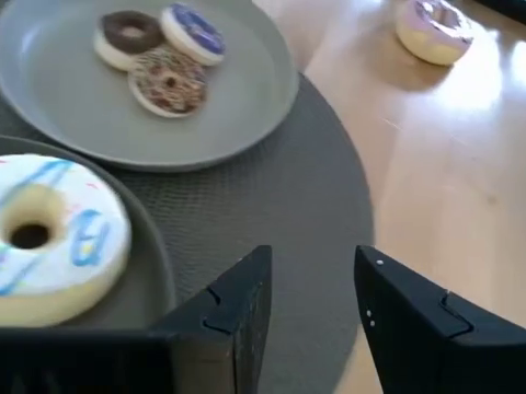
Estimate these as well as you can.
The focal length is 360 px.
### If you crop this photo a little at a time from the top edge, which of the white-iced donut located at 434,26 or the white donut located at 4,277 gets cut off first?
the white-iced donut

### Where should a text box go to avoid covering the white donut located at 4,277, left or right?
right

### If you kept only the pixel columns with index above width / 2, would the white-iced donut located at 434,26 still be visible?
yes

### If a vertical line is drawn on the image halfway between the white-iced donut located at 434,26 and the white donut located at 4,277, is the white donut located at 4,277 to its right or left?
left

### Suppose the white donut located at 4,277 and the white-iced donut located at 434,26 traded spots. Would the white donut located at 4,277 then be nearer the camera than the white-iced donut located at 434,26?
no

